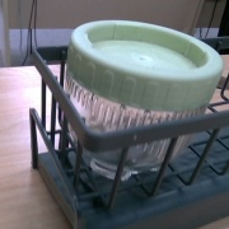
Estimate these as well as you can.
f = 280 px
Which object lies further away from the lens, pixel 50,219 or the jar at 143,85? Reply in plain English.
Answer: It's pixel 50,219.
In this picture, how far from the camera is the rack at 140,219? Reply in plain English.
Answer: 157 millimetres.
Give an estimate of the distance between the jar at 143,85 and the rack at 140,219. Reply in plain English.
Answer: 80 millimetres
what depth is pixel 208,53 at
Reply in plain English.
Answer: The depth is 147 millimetres.
